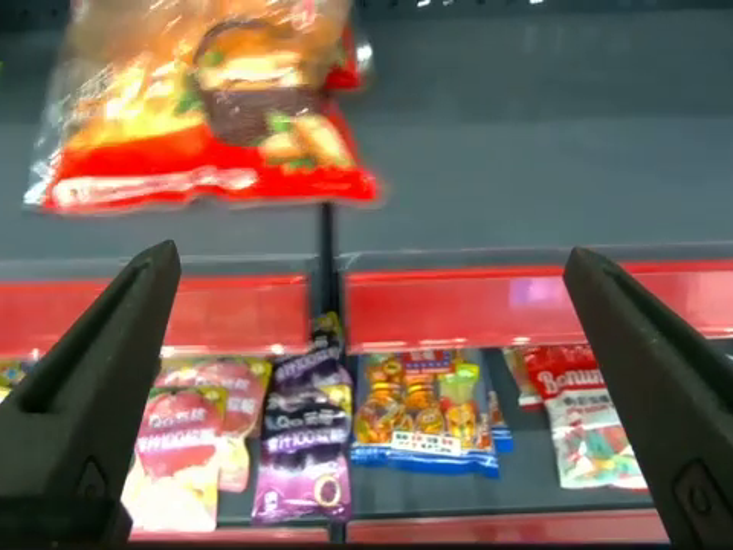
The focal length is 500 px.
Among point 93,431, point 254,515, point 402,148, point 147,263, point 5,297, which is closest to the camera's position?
point 93,431

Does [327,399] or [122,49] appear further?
[327,399]

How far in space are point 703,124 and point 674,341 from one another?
9.42 inches

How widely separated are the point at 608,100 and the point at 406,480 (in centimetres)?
35.3

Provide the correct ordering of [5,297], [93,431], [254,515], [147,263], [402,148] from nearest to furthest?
[93,431]
[147,263]
[5,297]
[402,148]
[254,515]

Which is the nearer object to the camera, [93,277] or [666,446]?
[666,446]

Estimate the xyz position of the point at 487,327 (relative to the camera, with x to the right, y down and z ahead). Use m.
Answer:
(0.049, 0.021, 0.208)

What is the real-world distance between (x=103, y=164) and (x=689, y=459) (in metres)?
0.230

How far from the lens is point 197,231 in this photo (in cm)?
21.2

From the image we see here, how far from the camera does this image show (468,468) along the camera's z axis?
18.58 inches

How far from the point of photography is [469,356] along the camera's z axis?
54.9 centimetres

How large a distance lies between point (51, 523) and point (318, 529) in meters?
0.445

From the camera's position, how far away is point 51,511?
5.8 centimetres

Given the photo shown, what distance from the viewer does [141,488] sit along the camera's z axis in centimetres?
46.0

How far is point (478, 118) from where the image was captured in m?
0.280

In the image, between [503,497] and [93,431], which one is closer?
[93,431]

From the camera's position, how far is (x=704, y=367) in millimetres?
89

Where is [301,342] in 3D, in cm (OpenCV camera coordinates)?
(-2.7, 2.8, 20.7)

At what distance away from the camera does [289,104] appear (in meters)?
0.213

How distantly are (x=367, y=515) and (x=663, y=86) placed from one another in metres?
0.400

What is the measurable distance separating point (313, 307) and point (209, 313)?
0.042m

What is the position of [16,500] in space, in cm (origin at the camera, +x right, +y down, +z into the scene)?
(-4.3, 2.7, 5.8)

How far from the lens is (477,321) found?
8.12 inches
